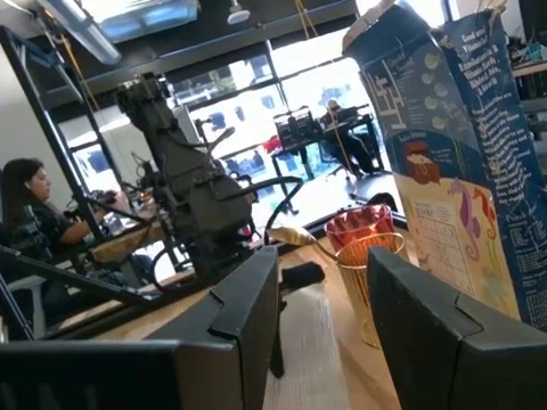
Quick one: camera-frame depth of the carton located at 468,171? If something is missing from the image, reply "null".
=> Around 0.267 meters
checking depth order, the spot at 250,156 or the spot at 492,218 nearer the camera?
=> The spot at 492,218
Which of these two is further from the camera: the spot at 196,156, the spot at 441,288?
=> The spot at 196,156
